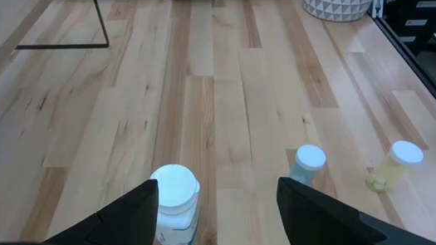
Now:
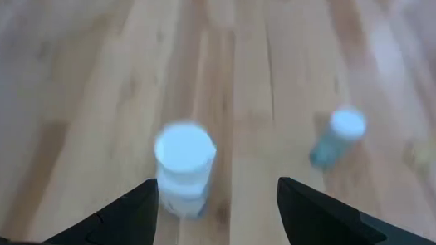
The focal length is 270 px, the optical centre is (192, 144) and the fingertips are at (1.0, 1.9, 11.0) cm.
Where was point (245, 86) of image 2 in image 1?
[225, 127]
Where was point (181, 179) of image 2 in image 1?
[172, 212]
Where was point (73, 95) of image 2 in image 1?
[71, 141]
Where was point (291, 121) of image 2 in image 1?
[267, 156]
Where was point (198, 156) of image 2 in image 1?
[184, 191]
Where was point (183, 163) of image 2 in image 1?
[172, 197]
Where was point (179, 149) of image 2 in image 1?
[169, 185]
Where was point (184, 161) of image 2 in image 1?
[174, 196]
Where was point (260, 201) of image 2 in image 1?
[243, 227]
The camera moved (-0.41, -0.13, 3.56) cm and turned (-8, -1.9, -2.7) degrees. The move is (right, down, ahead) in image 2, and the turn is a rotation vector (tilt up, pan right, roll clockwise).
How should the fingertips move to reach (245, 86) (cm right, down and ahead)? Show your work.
In image 1: (225, 127)
Lens distortion: small
With the camera's turn undone = (225, 127) rotated by (8, 1.9, 2.7) degrees = (237, 90)
Parallax in x = 237 - 245 = -8 px, too small to triangulate
Estimated depth ≈ 31.8 cm
Right of the camera = (x - centre x) · depth / focal length = (245 - 192) · 31.8 / 270 = 6.2 cm
Down from the camera = (y - centre y) · depth / focal length = (86 - 144) · 31.8 / 270 = -6.8 cm
Offset = (right, down, depth) - fingertips = (6.2, -6.8, 31.8) - (1.0, 1.9, 11.0) = (5.2, -8.7, 20.8) cm
Would closing now pinch that exact spot? no
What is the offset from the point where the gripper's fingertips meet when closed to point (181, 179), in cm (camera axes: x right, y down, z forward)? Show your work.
In image 1: (172, 212)
Lens distortion: small
With the camera's turn undone = (172, 212) rotated by (8, 1.9, 2.7) degrees = (179, 172)
Parallax in y = 172 - 179 = -7 px, too small to triangulate
Estimated depth ≈ 17.8 cm
Right of the camera = (x - centre x) · depth / focal length = (181 - 192) · 17.8 / 270 = -0.7 cm
Down from the camera = (y - centre y) · depth / focal length = (179 - 144) · 17.8 / 270 = 2.3 cm
Offset = (right, down, depth) - fingertips = (-0.7, 2.3, 17.8) - (1.0, 1.9, 11.0) = (-1.7, 0.4, 6.8) cm
Would closing now pinch that exact spot? no
